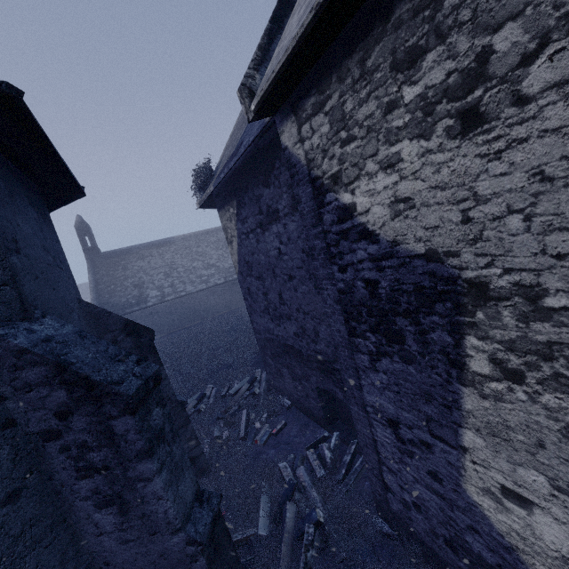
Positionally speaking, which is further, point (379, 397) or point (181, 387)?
point (181, 387)

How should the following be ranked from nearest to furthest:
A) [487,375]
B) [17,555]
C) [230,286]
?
[487,375] → [17,555] → [230,286]

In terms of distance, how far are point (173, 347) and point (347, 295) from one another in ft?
61.0

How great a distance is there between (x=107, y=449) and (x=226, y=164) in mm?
6016

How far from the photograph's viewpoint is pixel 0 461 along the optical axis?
2.69 m

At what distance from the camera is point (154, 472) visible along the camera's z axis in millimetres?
3039

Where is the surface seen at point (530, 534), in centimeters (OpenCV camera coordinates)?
(221, 225, 255)

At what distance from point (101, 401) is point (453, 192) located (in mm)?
3752

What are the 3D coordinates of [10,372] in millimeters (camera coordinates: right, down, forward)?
(-2659, 858, 2758)

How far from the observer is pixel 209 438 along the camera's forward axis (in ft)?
27.2

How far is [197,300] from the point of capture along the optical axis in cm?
2794

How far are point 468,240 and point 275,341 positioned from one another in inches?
275

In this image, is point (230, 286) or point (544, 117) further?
point (230, 286)

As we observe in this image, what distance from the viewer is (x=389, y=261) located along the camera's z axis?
3.00m

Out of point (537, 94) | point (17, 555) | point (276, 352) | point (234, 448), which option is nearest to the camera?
point (537, 94)

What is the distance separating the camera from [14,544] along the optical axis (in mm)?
2672

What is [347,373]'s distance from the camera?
443 centimetres

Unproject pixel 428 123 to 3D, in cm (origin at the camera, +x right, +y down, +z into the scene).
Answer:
(113, -127, 223)

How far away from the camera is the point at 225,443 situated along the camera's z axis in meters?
7.79

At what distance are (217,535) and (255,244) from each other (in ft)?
19.4

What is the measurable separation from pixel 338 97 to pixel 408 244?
5.52 ft

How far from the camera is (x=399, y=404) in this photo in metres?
3.56

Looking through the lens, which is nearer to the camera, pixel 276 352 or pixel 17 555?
pixel 17 555
